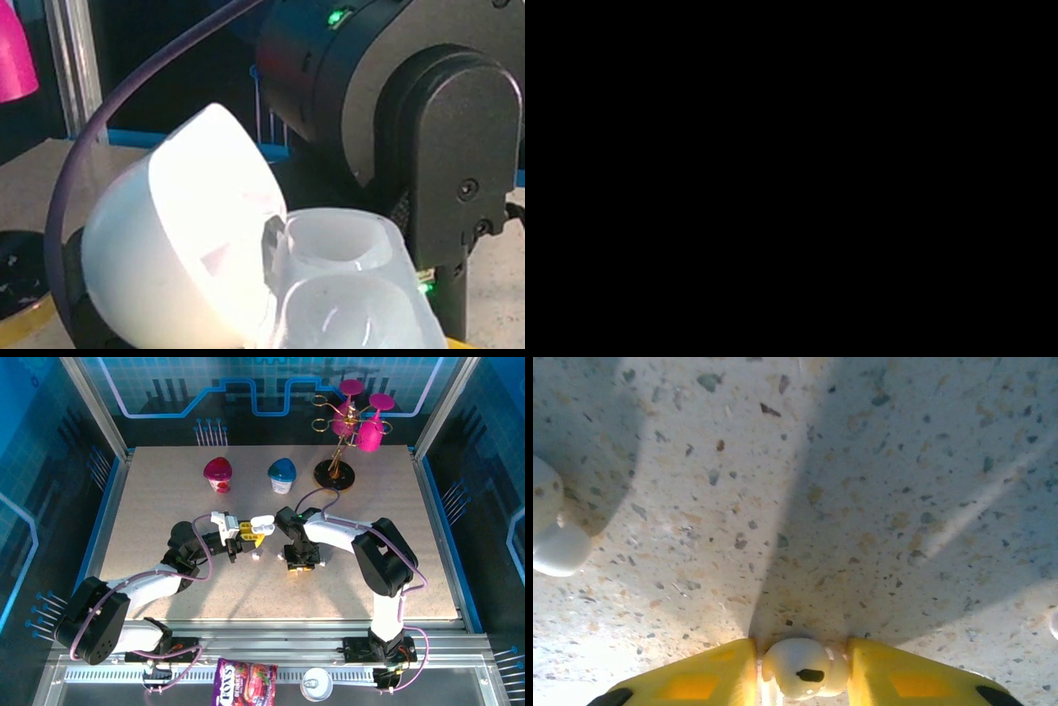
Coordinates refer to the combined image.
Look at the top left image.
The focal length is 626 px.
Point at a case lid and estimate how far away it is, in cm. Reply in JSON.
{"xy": [173, 245], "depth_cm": 5.6}
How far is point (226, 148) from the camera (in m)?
0.086
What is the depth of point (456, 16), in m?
0.154
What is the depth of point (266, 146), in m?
0.814
